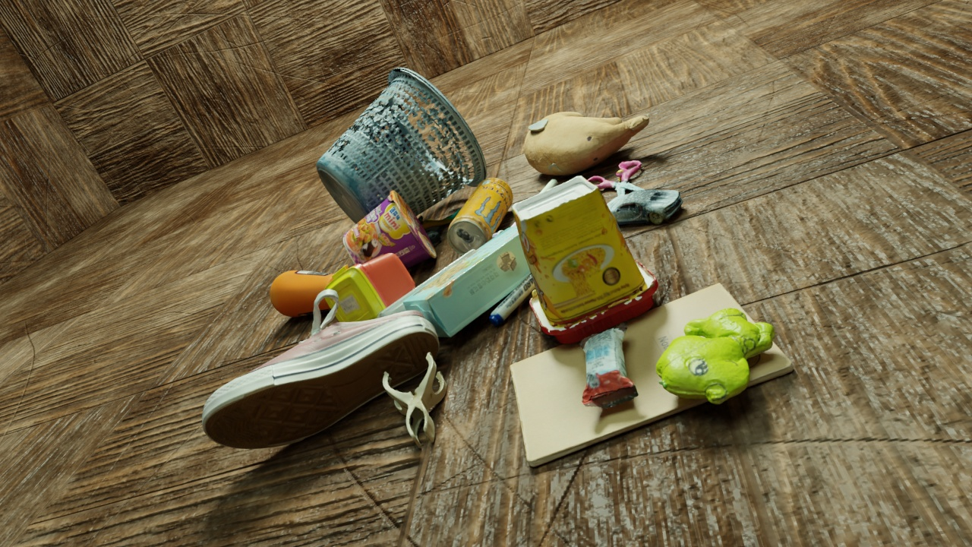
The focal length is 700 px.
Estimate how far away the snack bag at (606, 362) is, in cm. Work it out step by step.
Edge pixels: (609, 328), (609, 407)
True size ≈ 6.5 cm
Size in the image = 407 - 328 = 79 px
Depth = focal length · true size / size in the image = 700 · 6.5 / 79 = 57.6 cm
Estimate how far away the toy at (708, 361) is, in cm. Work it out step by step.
Edge pixels: (739, 309), (684, 398)
True size ≈ 7.7 cm
Size in the image = √((739 - 684)² + (398 - 309)²) = 105 px
Depth = focal length · true size / size in the image = 700 · 7.7 / 105 = 51.3 cm
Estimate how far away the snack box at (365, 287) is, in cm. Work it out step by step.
Edge pixels: (336, 313), (415, 286)
True size ≈ 10.3 cm
Size in the image = √((415 - 336)² + (313 - 286)²) = 83 px
Depth = focal length · true size / size in the image = 700 · 10.3 / 83 = 86.9 cm
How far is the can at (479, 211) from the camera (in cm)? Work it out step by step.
Edge pixels: (506, 182), (454, 250)
True size ≈ 12.1 cm
Size in the image = √((506 - 454)² + (250 - 182)²) = 86 px
Depth = focal length · true size / size in the image = 700 · 12.1 / 86 = 98.5 cm
